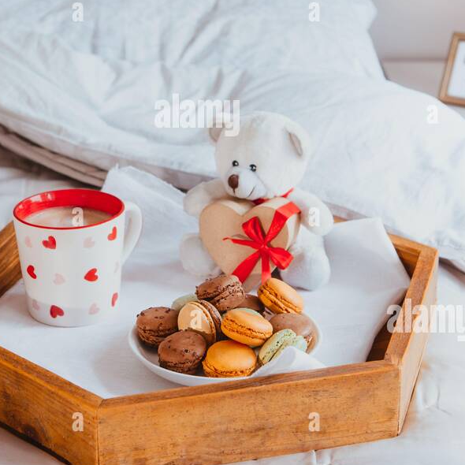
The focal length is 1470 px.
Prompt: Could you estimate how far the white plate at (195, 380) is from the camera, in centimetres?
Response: Maybe 106.3 centimetres.

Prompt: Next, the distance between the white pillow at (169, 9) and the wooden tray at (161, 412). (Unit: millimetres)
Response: They're about 869 millimetres apart.

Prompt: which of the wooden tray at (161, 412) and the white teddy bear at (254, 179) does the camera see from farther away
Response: The white teddy bear, by depth.

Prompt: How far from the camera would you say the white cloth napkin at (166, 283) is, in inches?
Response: 48.7 inches from the camera.

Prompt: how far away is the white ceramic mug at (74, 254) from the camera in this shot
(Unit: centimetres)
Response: It's 113.9 centimetres away.

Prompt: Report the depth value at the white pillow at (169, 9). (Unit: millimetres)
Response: Maybe 1830 millimetres.

